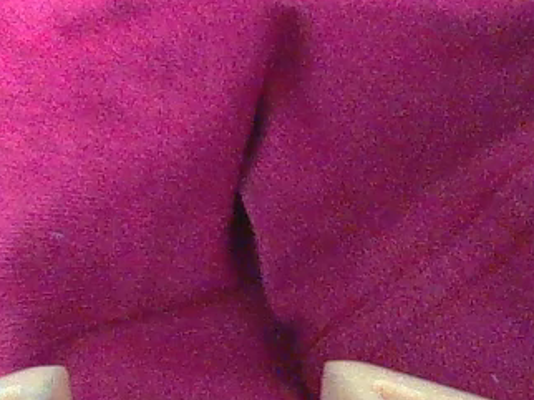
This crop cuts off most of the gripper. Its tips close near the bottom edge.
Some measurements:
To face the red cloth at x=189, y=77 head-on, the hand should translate 0.0 inches to the left and 1.1 inches up.
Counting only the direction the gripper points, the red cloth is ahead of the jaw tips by 2.2 inches.
